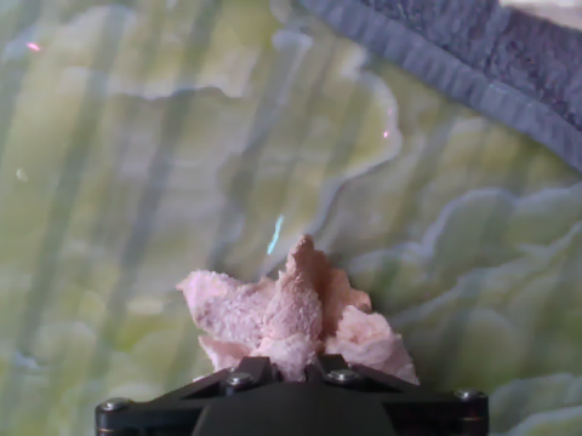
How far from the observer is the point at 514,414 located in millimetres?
265

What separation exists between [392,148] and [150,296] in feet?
0.45

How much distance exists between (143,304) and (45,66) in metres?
0.12

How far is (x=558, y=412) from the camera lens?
0.26 metres

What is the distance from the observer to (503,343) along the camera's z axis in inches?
10.27

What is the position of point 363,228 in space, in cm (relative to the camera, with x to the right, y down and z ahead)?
(3.4, 0.5, 26.0)

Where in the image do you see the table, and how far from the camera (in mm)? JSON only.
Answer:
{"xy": [93, 193], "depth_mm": 268}

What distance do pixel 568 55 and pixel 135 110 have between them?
0.20 meters

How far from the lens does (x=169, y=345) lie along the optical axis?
0.28 meters

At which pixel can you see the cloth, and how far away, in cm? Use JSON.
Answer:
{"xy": [290, 311], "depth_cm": 19.0}

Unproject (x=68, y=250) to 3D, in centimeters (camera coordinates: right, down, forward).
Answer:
(-11.0, 1.6, 27.4)

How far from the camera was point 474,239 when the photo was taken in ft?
0.84

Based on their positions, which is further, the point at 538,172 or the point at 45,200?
the point at 45,200

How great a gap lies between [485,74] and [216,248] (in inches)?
5.81

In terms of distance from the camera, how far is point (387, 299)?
0.26 m

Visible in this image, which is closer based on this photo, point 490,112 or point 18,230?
point 490,112

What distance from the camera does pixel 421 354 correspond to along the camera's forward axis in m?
0.27

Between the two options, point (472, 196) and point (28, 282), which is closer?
point (472, 196)

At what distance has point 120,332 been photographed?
0.910ft
